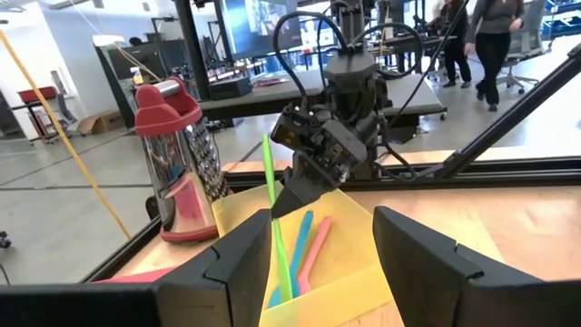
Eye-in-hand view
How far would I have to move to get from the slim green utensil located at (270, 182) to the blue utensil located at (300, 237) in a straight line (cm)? around 13.0 cm
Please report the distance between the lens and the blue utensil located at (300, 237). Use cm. around 44.3 cm
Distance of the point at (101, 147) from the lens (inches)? around 195.7 in
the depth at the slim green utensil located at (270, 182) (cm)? around 35.4 cm
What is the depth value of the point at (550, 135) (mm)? around 2475 mm
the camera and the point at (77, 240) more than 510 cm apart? nope
